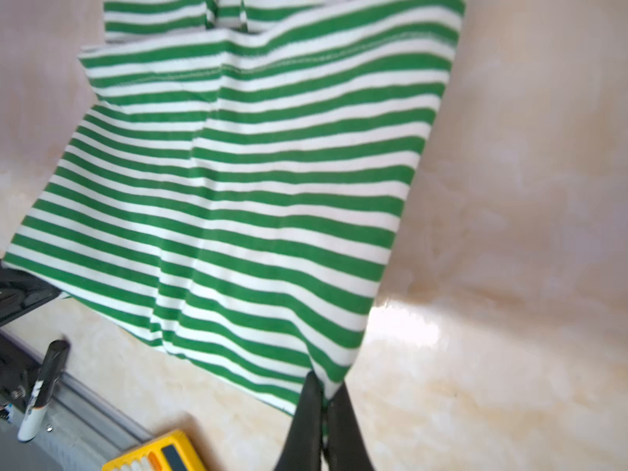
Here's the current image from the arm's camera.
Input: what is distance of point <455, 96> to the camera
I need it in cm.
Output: 10.9
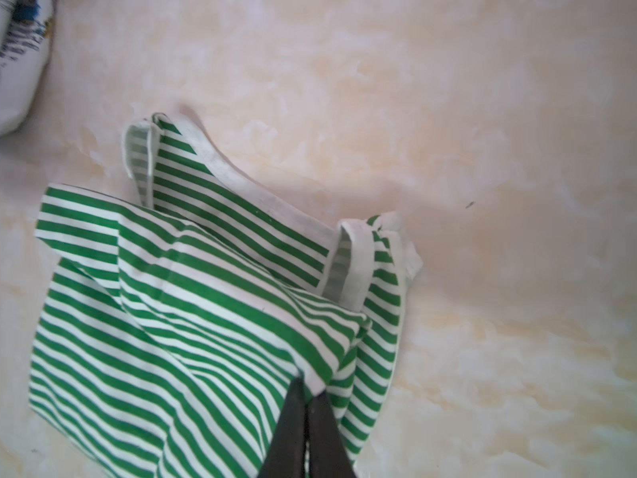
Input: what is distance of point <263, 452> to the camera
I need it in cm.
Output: 13.5
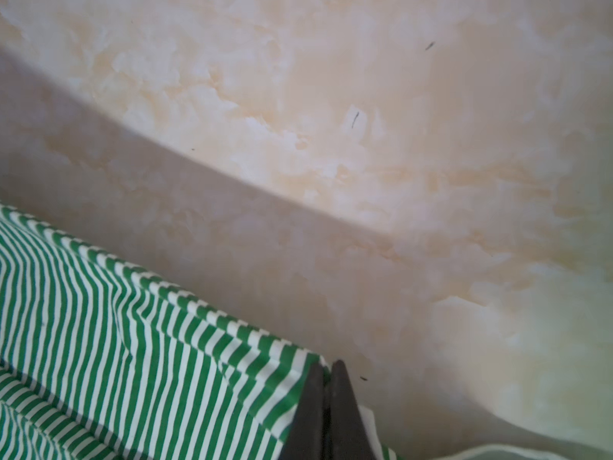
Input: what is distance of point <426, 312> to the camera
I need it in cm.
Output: 13.7
